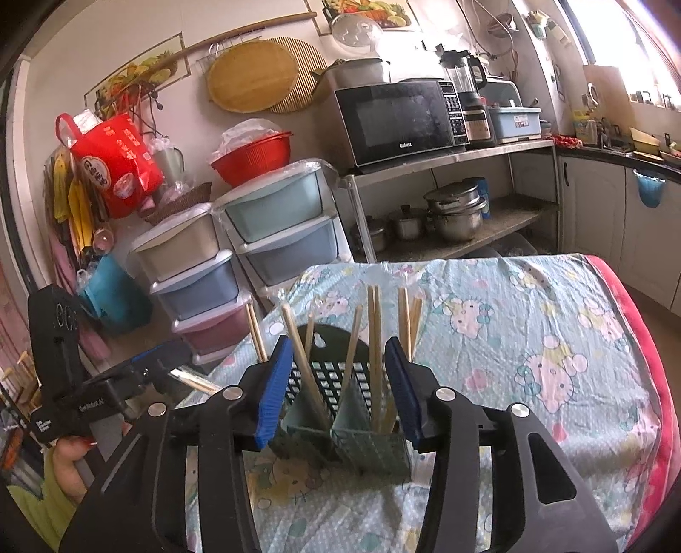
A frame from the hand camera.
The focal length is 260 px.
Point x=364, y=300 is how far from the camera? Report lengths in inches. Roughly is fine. 21in
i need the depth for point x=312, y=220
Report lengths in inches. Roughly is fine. 30in
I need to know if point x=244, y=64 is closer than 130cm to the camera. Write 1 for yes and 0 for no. 1
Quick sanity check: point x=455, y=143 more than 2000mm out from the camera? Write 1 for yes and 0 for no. 0
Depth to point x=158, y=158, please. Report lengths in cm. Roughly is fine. 76cm
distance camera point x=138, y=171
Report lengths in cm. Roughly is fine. 67cm
